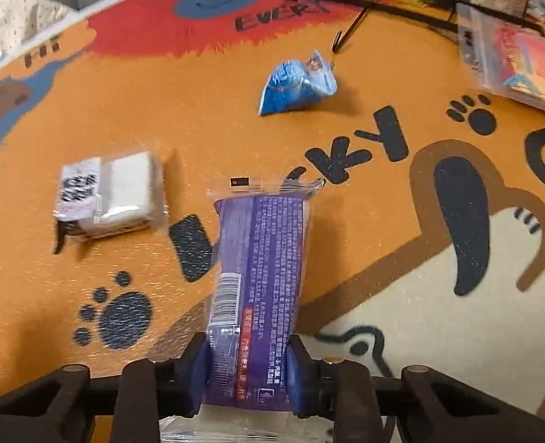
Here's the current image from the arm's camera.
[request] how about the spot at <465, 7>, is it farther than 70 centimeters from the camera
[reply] Nope
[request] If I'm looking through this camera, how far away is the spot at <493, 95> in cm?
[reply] Looks like 27.0 centimeters.
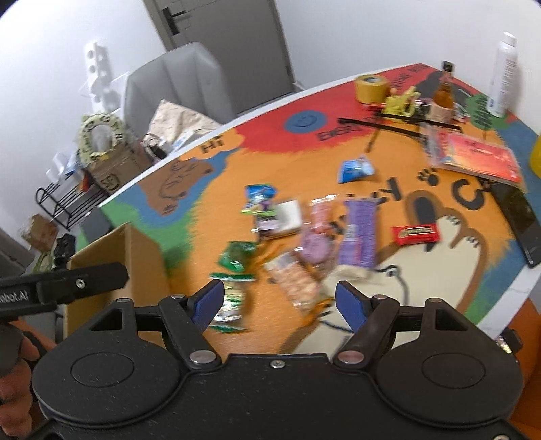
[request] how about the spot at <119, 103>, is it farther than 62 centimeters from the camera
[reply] Yep
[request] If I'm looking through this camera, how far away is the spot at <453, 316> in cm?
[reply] Looks like 7.1 centimeters.
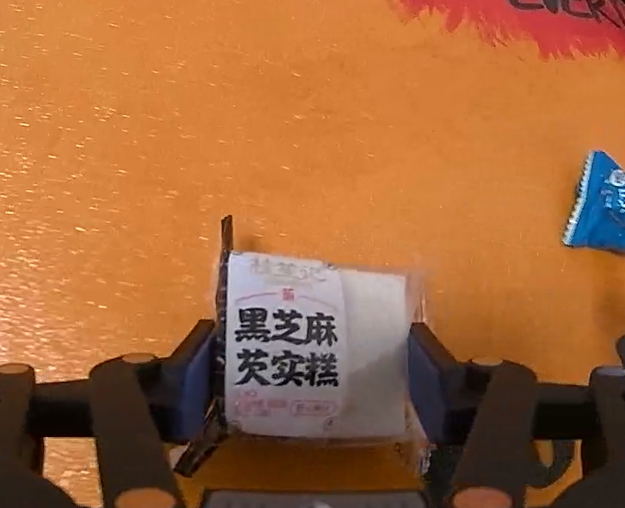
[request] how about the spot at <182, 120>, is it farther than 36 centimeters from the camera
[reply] Nope
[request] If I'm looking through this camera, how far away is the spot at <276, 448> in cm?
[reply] Looks like 17.0 centimeters.
